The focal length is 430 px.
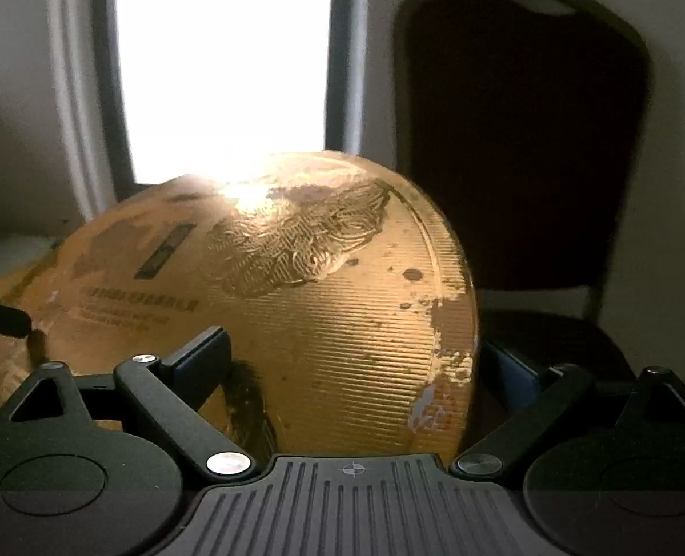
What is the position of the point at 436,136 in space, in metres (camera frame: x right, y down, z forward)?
(0.120, -0.182, 0.518)

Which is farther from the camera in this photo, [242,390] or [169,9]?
[169,9]

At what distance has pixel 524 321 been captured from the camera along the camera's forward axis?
0.601 m

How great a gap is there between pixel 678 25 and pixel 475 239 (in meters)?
0.471

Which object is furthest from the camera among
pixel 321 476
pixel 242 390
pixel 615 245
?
pixel 615 245

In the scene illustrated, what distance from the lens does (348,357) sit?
0.129m

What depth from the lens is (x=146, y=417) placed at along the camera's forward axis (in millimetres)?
75

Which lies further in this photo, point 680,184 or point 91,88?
point 91,88

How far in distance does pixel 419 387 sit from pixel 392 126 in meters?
0.506

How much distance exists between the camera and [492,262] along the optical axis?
0.602m

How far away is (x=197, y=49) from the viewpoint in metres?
0.651

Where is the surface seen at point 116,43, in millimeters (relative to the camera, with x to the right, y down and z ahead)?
(-431, -431, 632)

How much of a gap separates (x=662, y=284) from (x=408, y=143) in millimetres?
507

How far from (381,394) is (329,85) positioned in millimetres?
649

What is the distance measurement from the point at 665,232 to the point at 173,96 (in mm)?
897

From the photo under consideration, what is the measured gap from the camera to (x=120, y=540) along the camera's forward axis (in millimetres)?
42

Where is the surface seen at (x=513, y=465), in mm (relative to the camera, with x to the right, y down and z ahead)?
(27, 31, 61)

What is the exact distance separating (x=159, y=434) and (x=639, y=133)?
0.659 meters

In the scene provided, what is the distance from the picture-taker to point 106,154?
74.2cm

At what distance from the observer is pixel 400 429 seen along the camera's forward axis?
0.107m

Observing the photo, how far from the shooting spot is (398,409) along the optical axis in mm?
112

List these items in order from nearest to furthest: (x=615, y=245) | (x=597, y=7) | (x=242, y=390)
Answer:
(x=242, y=390) < (x=597, y=7) < (x=615, y=245)
